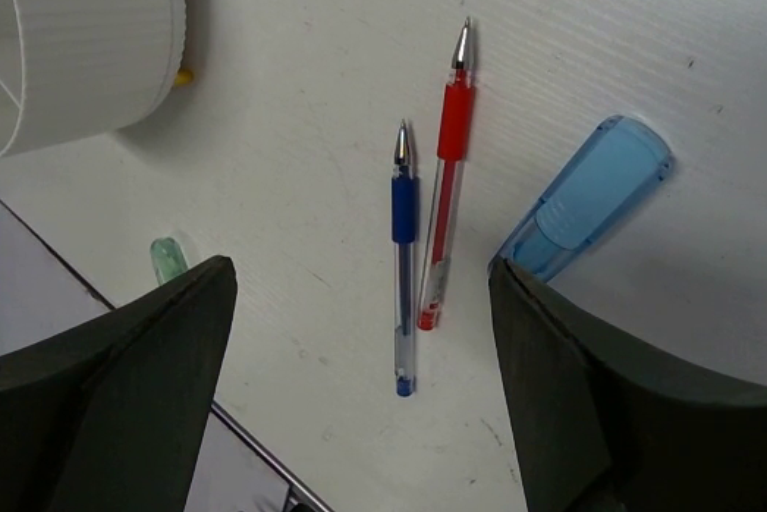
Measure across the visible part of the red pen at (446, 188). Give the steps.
Real span ≈ 13.6 cm
Edges: (429, 328), (469, 18)
Span in pixels = √((469 - 429)² + (328 - 18)²) = 313 px
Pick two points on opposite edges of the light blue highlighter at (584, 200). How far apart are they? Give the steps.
Real span ≈ 2.4 cm
Edges: (557, 178), (612, 223)
Span in pixels = √((612 - 557)² + (223 - 178)²) = 71 px
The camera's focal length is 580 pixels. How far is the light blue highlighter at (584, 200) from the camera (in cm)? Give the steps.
Distance = focal length · real span / span in pixels = 580 · 2.4 / 71 = 19.6 cm
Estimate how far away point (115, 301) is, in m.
0.446
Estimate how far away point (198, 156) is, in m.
0.331
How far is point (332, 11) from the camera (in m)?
0.248
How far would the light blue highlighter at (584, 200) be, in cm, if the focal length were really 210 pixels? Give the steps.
Distance = focal length · real span / span in pixels = 210 · 2.4 / 71 = 7.1 cm
